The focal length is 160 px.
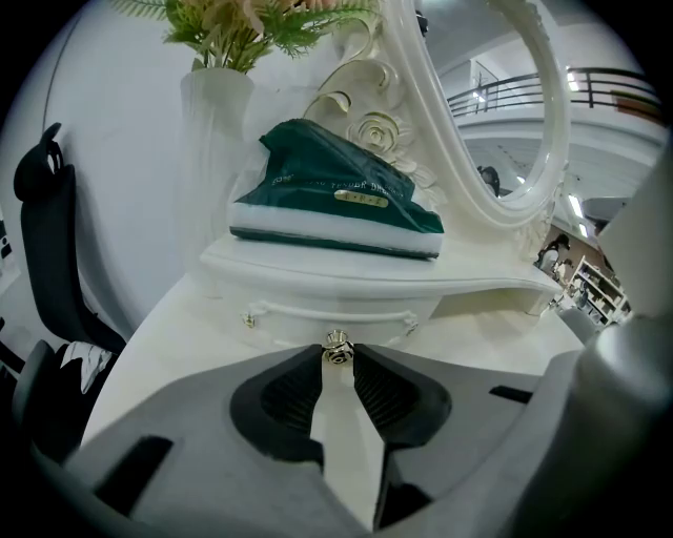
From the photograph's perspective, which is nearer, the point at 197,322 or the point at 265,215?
the point at 265,215

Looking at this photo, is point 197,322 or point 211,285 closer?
point 197,322

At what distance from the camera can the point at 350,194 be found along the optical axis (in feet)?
0.28

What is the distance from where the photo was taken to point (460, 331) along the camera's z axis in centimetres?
18.7

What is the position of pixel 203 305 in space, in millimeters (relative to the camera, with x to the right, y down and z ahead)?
(-155, 43, 151)

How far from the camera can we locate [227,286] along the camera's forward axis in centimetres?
9.8

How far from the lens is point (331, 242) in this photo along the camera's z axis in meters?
0.10

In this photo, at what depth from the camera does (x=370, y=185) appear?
0.281 ft

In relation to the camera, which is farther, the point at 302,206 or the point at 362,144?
the point at 362,144

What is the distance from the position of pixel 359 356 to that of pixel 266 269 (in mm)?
79

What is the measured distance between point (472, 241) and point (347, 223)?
10.90 inches

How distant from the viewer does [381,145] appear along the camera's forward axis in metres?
0.14

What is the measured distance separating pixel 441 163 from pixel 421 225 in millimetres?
144

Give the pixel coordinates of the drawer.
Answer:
(314, 314)

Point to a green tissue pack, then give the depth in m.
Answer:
(338, 193), 0.086 m

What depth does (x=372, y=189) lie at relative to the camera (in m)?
0.09

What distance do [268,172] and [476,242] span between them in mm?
337

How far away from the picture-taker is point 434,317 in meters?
0.20

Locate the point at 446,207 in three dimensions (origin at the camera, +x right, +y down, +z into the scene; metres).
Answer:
(0.167, -0.093, 0.205)
